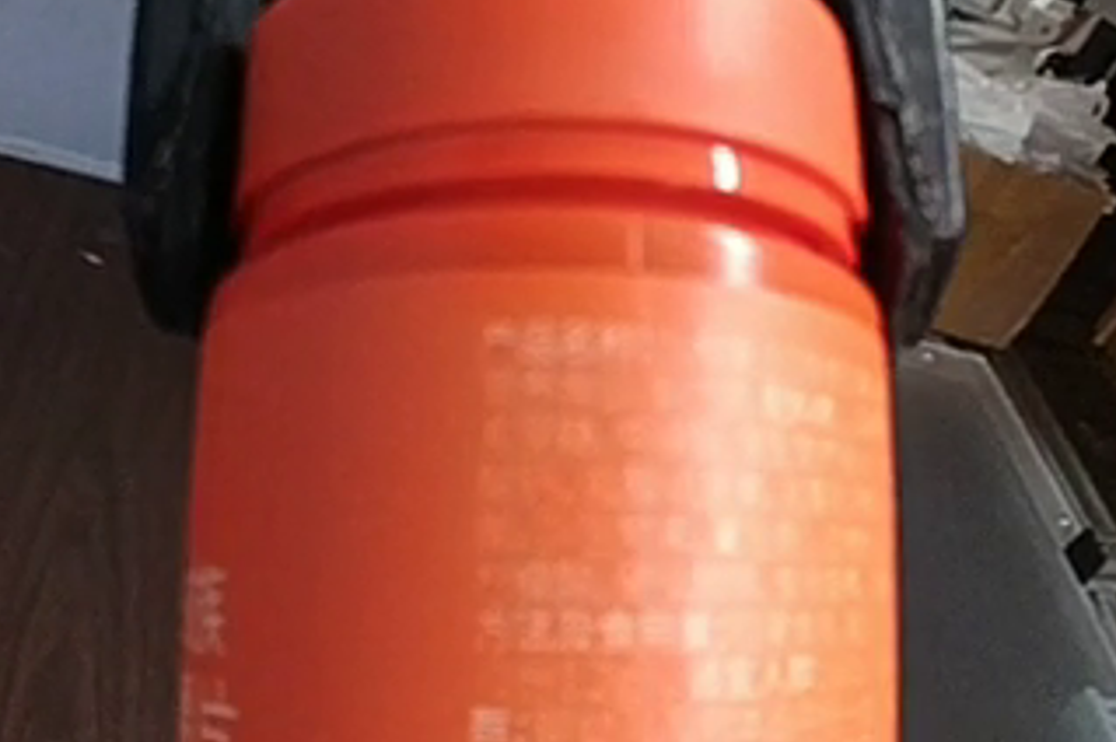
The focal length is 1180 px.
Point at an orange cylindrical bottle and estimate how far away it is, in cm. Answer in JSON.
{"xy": [540, 635], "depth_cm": 6.0}
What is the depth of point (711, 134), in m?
0.071
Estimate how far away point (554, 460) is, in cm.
6.3
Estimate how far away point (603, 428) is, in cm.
6.4
